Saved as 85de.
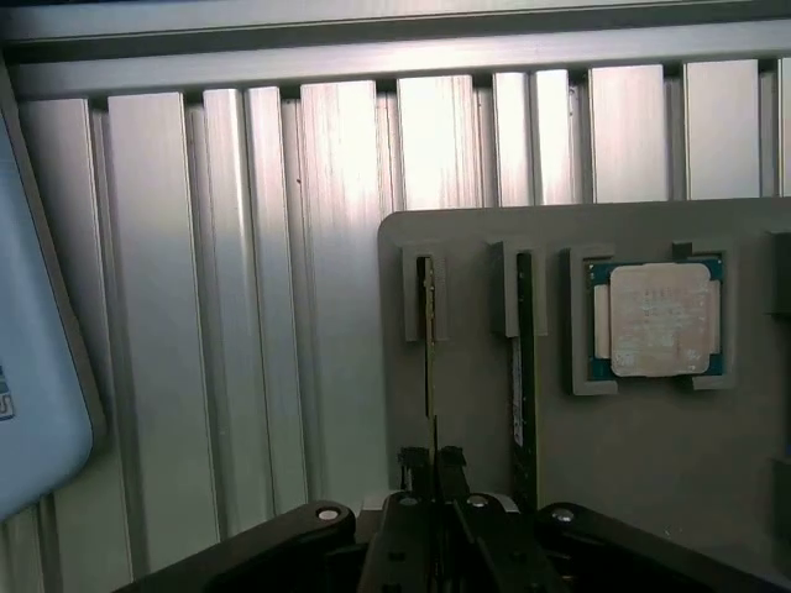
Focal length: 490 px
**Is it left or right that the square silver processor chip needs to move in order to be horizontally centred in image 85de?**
left

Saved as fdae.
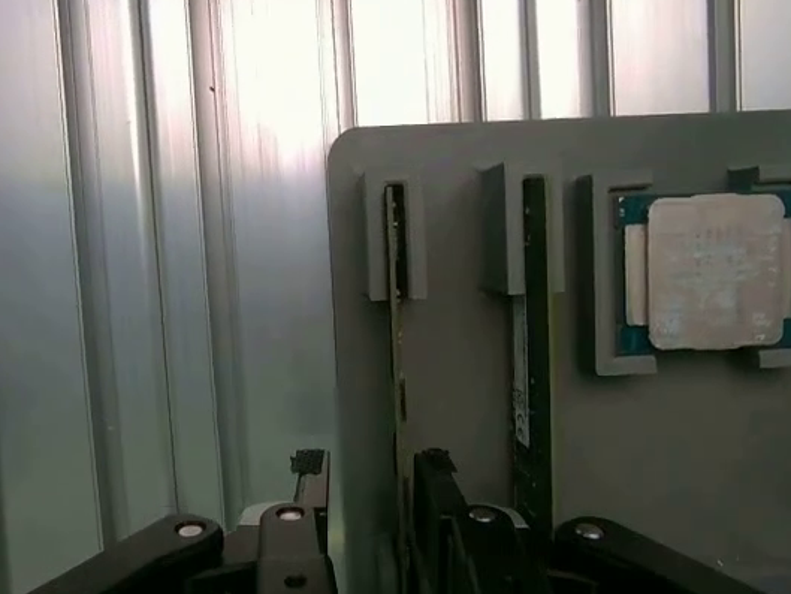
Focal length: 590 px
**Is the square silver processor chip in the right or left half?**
right

